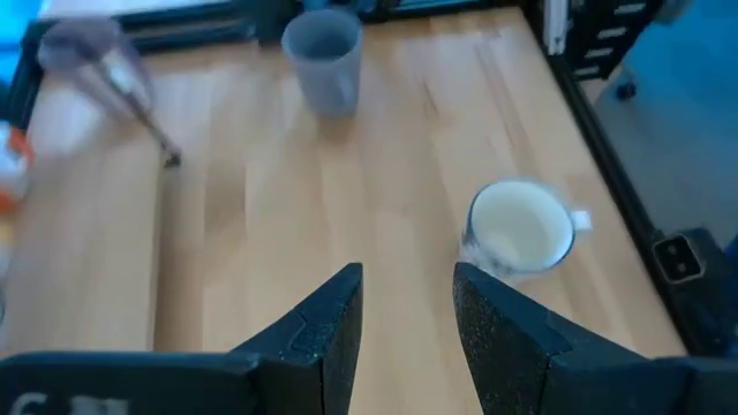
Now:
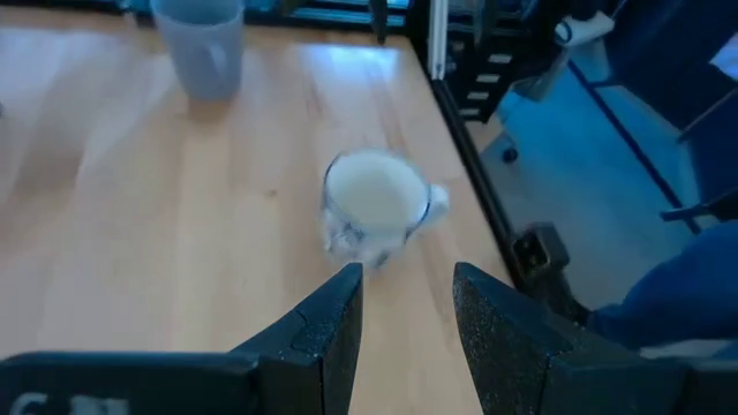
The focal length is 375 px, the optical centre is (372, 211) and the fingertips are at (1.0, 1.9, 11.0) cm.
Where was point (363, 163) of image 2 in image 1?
[504, 194]
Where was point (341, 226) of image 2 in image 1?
[489, 261]
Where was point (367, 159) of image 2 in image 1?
[507, 190]
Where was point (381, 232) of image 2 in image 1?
[530, 270]
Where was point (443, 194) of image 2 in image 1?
[584, 216]
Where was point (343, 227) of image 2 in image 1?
[490, 263]
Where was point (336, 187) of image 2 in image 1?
[480, 223]
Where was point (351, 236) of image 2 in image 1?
[498, 270]
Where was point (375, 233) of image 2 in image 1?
[523, 269]
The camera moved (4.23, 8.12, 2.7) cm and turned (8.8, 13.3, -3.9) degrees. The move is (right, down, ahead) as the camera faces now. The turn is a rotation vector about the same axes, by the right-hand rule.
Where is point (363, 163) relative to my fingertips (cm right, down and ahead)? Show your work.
Same point in image 1: (504, 194)
Lens distortion: small
Corrected for the turn = (504, 194) rotated by (-8.8, -13.3, 3.9) degrees = (411, 257)
Shift in y = 257 − 163 = 94 px
Pixels from centre = 257 − 211 = 46 px
Depth = (focal length × move down − pixels from centre × move ahead) / shift = (375 × 8.12 − 46 × 2.7) / 94 = (3045 − 124.2) / 94 = 2920.8 / 94 = 31.1 cm
Right of the camera = (x − centre x) × depth / focal length = (363 − 372) × 31.1 / 375 = -0.7 cm
Down from the camera = (y − centre y) × depth / focal length = (163 − 211) × 31.1 / 375 = -4.0 cm
From the fingertips = (right, down, depth) − fingertips = (-0.7, -4.0, 31.1) − (1.0, 1.9, 11.0) = (-1.7, -5.9, 20.1) cm
Between the fingers? no
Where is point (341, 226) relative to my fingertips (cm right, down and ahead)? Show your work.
Same point in image 1: (489, 261)
Lens distortion: small
Corrected for the turn = (489, 261) rotated by (-8.8, -13.3, 3.9) degrees = (395, 323)
Shift in y = 323 − 226 = 97 px
Pixels from centre = 323 − 211 = 112 px
Depth = (focal length × move down − pixels from centre × move ahead) / shift = (375 × 8.12 − 112 × 2.7) / 97 = (3045 − 302.4) / 97 = 2742.6 / 97 = 28.3 cm
Right of the camera = (x − centre x) × depth / focal length = (341 − 372) × 28.3 / 375 = -2.3 cm
Down from the camera = (y − centre y) × depth / focal length = (226 − 211) × 28.3 / 375 = 1.1 cm
From the fingertips = (right, down, depth) − fingertips = (-2.3, 1.1, 28.3) − (1.0, 1.9, 11.0) = (-3.3, -0.8, 17.3) cm
Between the fingers? no
